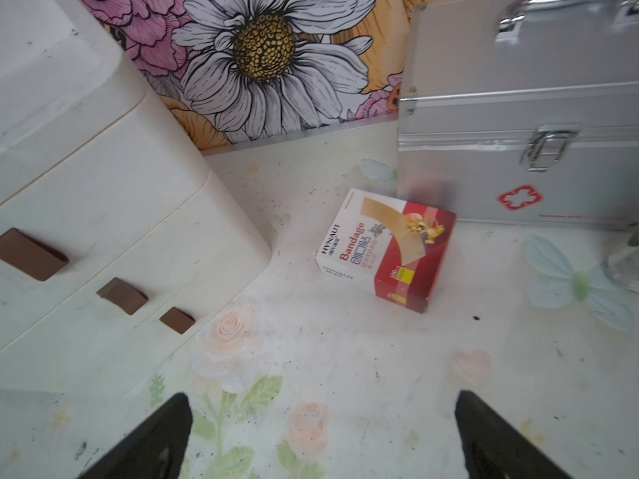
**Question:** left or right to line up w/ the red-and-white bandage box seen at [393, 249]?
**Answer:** right

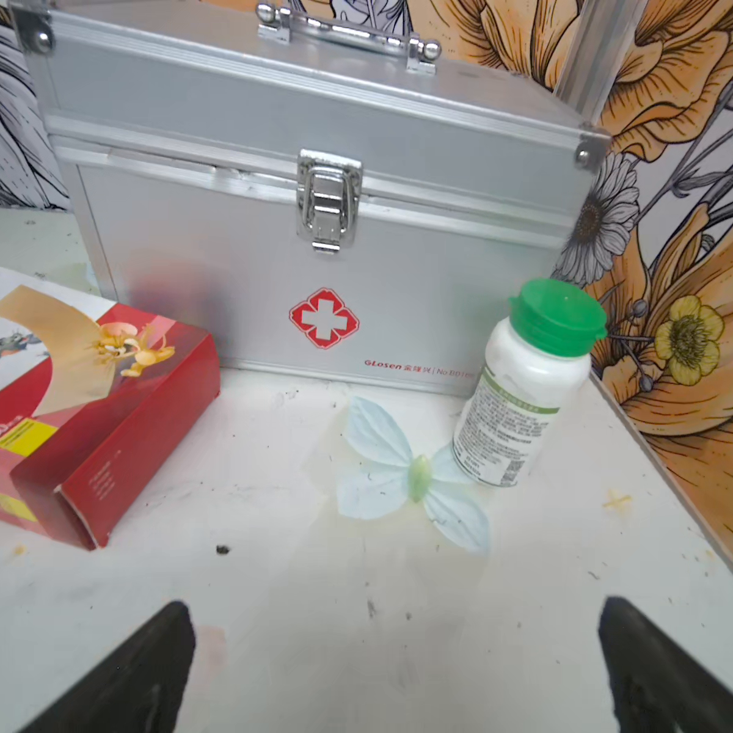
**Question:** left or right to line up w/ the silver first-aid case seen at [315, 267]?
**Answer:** left

